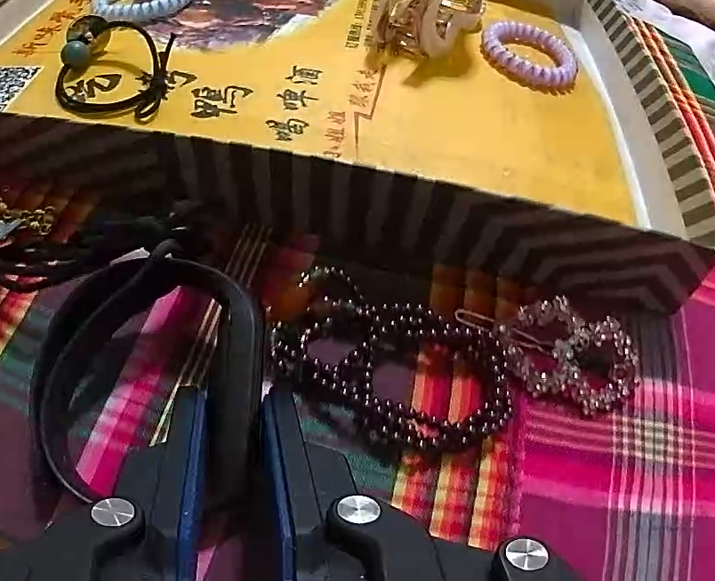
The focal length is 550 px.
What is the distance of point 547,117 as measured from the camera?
223 mm

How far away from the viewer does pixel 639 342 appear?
0.537 feet

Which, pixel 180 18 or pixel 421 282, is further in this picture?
pixel 180 18

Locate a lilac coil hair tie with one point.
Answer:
[527,52]

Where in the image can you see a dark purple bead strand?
(400,383)

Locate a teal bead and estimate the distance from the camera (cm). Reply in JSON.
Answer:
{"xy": [76, 53], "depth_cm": 19.6}

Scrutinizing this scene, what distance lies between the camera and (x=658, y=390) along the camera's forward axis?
15.3 cm

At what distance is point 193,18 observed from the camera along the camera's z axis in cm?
23.6

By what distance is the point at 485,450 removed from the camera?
0.444 feet

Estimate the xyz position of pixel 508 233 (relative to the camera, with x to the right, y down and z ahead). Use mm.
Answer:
(44, -16, 152)

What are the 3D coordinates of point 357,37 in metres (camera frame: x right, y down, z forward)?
(0.004, -0.117, 0.238)

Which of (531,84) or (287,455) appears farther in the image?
(531,84)

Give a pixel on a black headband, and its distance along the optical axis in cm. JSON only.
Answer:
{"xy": [233, 328], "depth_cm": 12.0}

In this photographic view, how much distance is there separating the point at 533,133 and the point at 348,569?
0.19 metres

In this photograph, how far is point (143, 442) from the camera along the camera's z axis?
0.12 m

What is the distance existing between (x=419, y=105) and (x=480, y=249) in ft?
0.27

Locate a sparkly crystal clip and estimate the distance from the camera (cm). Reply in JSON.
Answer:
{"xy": [574, 352], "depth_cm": 14.7}

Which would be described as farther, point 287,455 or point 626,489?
point 626,489

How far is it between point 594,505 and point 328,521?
0.09m

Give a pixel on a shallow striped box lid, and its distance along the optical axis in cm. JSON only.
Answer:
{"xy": [410, 213], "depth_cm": 15.2}

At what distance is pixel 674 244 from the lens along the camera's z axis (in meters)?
0.14

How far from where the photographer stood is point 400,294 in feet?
0.53

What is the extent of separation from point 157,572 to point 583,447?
0.384ft
